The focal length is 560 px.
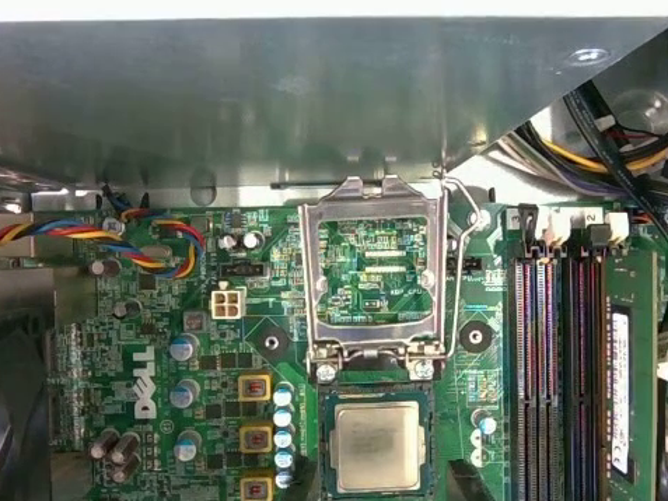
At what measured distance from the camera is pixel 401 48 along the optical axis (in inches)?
2.86

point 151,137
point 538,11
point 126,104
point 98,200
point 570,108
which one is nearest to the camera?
point 538,11

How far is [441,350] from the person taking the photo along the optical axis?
199 millimetres

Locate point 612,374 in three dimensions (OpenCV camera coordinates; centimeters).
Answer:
(9.8, 4.4, 18.9)

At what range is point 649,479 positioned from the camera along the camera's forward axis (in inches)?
6.62

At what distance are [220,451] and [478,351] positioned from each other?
0.335 feet

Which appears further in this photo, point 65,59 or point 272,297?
point 272,297

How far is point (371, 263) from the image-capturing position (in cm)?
20.4

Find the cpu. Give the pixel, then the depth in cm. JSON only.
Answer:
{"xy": [380, 447], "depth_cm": 19.8}

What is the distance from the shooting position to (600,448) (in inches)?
7.79

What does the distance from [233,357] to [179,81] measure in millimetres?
135

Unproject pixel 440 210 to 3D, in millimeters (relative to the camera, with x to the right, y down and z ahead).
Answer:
(35, -13, 180)

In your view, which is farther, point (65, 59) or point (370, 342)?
point (370, 342)

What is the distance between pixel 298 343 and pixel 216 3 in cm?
15.5

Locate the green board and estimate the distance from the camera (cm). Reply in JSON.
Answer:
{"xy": [185, 343], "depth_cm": 19.5}

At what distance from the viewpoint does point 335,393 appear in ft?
0.660

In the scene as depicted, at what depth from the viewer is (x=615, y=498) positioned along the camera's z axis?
0.616 feet

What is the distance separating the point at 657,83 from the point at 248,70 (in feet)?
0.658

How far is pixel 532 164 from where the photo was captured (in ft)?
0.664
